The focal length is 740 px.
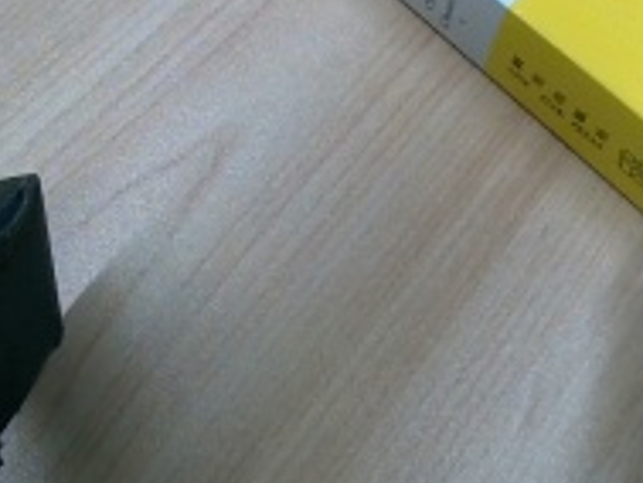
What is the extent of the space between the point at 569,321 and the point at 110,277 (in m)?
0.06

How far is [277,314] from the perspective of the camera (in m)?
0.10

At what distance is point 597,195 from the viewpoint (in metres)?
0.11

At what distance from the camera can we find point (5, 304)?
78mm

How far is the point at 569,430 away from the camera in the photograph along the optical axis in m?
0.10

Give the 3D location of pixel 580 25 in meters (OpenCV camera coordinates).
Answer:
(0.035, -0.030, 0.100)

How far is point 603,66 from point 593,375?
4.1 centimetres

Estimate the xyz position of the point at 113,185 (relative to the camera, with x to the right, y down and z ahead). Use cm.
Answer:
(-3.0, -0.8, 10.8)

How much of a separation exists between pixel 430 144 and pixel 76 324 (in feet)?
0.19

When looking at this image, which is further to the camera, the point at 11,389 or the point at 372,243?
the point at 372,243

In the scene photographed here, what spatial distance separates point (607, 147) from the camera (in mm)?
104

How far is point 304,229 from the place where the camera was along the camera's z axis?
4.16 inches

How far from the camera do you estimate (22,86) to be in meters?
0.11

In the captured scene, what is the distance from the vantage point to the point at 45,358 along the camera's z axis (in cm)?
9.4

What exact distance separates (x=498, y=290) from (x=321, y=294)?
0.02 meters

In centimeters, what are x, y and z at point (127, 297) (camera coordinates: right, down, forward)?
(-2.7, 0.8, 10.1)

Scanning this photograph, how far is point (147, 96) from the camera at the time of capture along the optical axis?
11.4 cm

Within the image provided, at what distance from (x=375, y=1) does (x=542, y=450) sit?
0.07m

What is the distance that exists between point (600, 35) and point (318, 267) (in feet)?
0.16

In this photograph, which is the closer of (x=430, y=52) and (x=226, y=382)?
(x=226, y=382)

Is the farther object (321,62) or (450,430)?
(321,62)
